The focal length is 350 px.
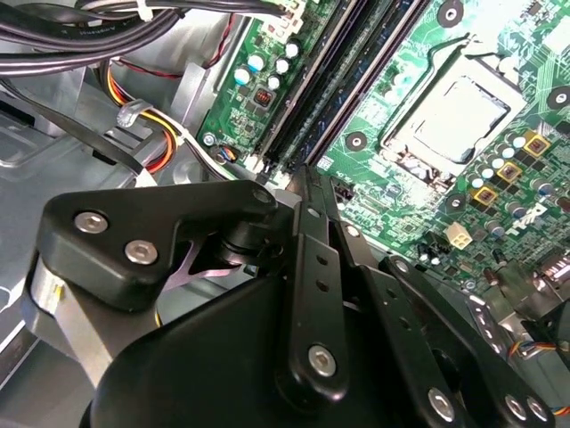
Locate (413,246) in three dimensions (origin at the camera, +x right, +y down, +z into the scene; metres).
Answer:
(0.088, 0.024, 0.239)

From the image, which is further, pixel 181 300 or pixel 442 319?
pixel 181 300

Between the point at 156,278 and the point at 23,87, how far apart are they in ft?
0.455

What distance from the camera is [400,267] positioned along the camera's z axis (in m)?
0.119

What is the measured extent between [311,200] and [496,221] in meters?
0.152

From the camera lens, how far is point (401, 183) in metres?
0.215

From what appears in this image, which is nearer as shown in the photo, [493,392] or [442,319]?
[493,392]

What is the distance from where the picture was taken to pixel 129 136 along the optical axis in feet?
0.704

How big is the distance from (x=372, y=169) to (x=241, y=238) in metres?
0.127

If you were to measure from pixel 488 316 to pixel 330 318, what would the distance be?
23.1 centimetres

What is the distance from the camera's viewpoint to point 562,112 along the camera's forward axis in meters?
0.186

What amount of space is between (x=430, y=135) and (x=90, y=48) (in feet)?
0.544

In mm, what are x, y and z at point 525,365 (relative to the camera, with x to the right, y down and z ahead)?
(152, 96, 219)

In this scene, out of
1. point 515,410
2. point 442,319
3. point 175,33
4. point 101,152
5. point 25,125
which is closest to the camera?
point 515,410

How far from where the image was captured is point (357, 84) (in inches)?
7.14

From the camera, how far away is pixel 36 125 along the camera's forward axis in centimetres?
21.6

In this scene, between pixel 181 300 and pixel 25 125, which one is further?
pixel 181 300

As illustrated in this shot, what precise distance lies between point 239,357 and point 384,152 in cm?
16.5

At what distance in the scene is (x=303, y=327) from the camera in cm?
6.8

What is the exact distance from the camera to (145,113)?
180mm

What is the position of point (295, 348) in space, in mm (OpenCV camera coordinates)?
(2, 24, 62)

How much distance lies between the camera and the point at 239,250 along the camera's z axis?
11.1 centimetres

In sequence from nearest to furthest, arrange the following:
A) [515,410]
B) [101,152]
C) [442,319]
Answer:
[515,410]
[442,319]
[101,152]
